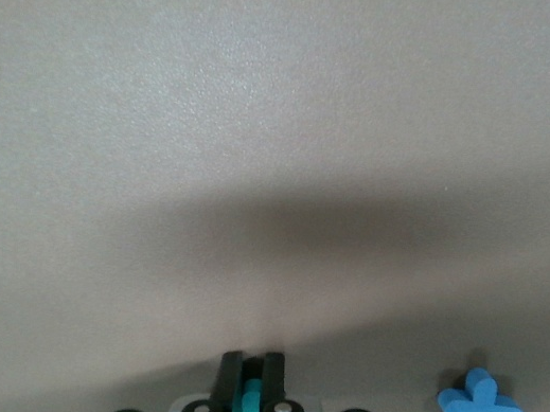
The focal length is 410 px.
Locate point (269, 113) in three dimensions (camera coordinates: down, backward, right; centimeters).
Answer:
(-3.2, -14.3, -0.2)

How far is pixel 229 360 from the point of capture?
0.150m

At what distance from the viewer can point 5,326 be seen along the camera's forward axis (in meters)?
0.153

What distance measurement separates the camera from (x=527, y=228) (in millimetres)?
148

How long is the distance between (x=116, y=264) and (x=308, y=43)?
0.340ft

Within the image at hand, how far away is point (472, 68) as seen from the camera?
0.141 m

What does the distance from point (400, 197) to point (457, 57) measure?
2.01 inches

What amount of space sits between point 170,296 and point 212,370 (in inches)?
1.31

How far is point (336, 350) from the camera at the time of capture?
0.504 ft

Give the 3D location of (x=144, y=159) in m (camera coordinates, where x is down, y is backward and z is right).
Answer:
(-0.016, -0.146, -0.046)

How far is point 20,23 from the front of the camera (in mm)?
140

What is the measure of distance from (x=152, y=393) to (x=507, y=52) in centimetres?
17.9

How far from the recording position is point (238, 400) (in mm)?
137

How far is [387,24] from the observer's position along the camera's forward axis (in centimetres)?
14.0

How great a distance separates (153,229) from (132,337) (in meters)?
0.043

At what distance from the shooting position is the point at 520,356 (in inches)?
6.04

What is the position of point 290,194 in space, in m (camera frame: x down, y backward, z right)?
(-0.004, -0.147, 0.006)

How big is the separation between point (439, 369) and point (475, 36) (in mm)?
121
